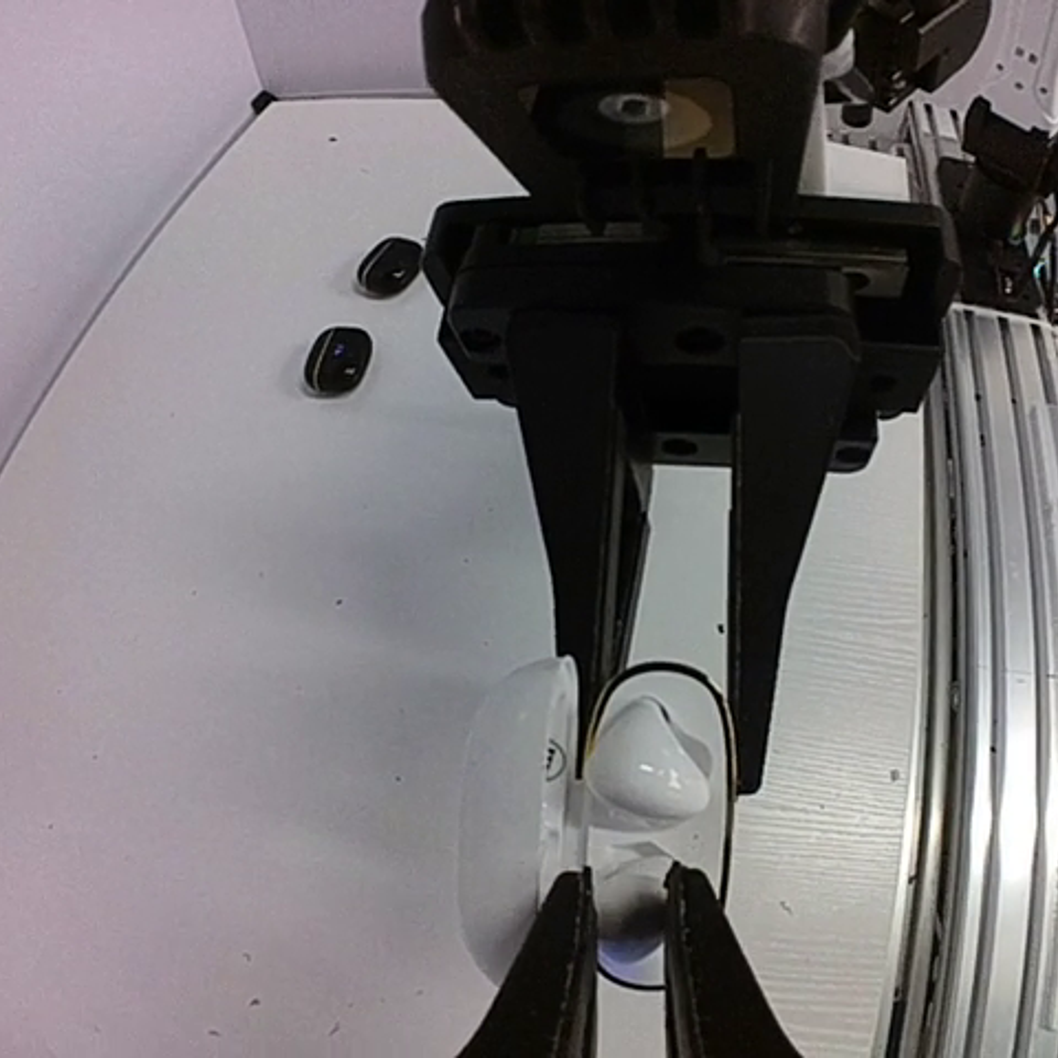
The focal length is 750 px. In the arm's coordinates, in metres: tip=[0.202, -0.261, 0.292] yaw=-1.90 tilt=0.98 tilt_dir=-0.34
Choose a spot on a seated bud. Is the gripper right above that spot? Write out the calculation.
Seated bud: pixel (653, 759)
Going straight down, the gripper lands at: (634, 904)
Error right in the picture ≈ 0.003 m
Error up in the picture ≈ 0.021 m
Picture right, in the arm's axes = (cos(yaw), sin(yaw)) = (cos(-1.90), sin(-1.90)) = (-0.323, -0.946)
Picture up, in the arm's axes = (-sin(yaw), cos(yaw)) = (0.946, -0.323)
Move = error right * picture right + error up * picture up = 0.003 * (-0.323, -0.946) + 0.021 * (0.946, -0.323) = (0.019, -0.010) m
Target = tip + move = (0.202, -0.261) + (0.019, -0.010) = (0.221, -0.271) m
Distance to move = sqrt(0.019^2 + (-0.010)^2) = 0.021 m
Lined up (within 0.02 m)? 0.021 >= 0.02, so no
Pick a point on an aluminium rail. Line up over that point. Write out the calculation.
Aluminium rail: pixel (1010, 728)
Going straight down, the gripper lands at: (634, 904)
Error right in the picture ≈ 0.219 m
Error up in the picture ≈ 0.090 m
Picture right, in the arm's axes = (cos(yaw), sin(yaw)) = (cos(-1.90), sin(-1.90)) = (-0.323, -0.946)
Picture up, in the arm's axes = (-sin(yaw), cos(yaw)) = (0.946, -0.323)
Move = error right * picture right + error up * picture up = 0.219 * (-0.323, -0.946) + 0.090 * (0.946, -0.323) = (0.014, -0.236) m
Target = tip + move = (0.202, -0.261) + (0.014, -0.236) = (0.216, -0.497) m
Distance to move = sqrt(0.014^2 + (-0.236)^2) = 0.236 m
Lined up before the move (within 0.02 m)? 0.236 >= 0.02, so no
